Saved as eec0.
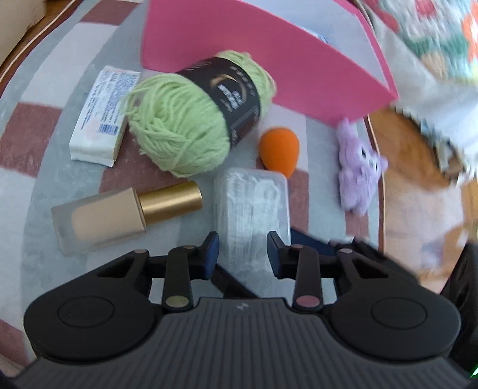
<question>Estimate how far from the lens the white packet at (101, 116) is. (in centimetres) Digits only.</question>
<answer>14.3</answer>
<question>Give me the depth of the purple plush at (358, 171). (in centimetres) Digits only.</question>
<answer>24.4</answer>
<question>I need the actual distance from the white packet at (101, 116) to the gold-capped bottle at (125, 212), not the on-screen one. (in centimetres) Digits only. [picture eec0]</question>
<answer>8.1</answer>
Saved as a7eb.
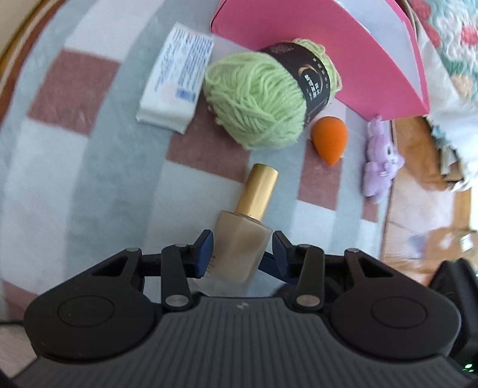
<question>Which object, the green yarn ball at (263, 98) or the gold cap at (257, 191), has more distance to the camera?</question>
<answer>gold cap</answer>
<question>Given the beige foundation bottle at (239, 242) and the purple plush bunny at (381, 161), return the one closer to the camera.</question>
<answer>beige foundation bottle</answer>
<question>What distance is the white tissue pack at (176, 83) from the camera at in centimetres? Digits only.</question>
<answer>14.6</answer>
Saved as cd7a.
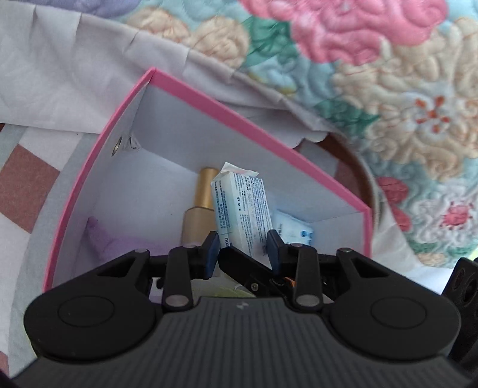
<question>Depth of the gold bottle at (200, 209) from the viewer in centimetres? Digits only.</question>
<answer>20.4</answer>
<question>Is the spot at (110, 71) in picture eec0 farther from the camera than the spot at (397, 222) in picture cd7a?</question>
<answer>no</answer>
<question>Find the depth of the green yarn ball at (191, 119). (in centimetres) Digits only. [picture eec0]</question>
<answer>12.7</answer>
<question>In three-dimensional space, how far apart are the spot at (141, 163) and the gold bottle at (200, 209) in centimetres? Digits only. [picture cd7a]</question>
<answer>7.8</answer>
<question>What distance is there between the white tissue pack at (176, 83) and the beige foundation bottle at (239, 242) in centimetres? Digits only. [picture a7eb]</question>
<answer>12.0</answer>
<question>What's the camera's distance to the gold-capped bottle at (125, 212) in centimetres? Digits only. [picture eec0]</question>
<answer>12.5</answer>
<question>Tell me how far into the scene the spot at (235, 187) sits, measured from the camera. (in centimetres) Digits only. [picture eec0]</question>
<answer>16.5</answer>
